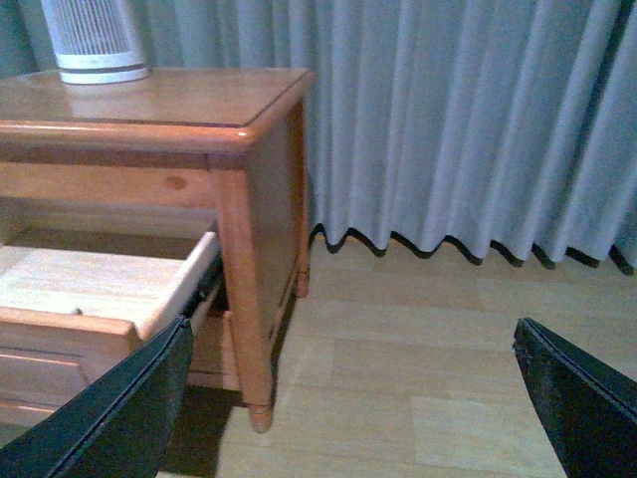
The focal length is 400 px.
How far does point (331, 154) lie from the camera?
98.4cm

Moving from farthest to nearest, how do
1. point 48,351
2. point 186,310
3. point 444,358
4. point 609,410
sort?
point 444,358 > point 186,310 > point 48,351 > point 609,410

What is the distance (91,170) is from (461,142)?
801 millimetres

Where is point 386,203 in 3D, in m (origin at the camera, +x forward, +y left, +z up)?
(1.009, -0.173, 0.102)

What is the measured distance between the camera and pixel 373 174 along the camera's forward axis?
3.304 ft

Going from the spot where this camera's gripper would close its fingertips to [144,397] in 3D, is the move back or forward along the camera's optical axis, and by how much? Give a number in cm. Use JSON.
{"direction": "back", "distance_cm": 2.3}

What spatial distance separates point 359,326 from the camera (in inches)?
34.28

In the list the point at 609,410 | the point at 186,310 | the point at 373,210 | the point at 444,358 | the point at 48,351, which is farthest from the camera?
the point at 373,210

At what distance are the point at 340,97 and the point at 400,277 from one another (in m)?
0.466

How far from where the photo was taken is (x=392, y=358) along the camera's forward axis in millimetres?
792

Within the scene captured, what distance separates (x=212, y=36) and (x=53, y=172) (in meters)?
0.583

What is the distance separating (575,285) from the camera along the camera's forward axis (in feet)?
3.312

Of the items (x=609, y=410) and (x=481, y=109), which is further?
(x=481, y=109)

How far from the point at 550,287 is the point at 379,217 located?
46.8 cm

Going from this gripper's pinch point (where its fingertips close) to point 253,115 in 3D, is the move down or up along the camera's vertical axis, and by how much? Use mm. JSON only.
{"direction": "up", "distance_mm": 155}

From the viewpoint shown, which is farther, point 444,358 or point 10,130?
point 444,358

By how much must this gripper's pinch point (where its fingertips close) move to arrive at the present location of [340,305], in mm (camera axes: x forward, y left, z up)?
(827, -44, -121)

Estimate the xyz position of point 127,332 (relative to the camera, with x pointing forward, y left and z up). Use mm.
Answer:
(276, 133, -62)

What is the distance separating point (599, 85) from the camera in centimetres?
83.9

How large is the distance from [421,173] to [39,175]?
0.814 meters

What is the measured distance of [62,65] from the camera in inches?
23.22

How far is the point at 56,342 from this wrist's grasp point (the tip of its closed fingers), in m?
0.284

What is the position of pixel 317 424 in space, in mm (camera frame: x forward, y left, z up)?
(663, 3, -304)

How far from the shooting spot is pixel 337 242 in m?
1.111

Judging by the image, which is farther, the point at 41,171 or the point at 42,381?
the point at 41,171

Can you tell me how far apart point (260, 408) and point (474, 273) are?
685mm

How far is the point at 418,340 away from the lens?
83.9 centimetres
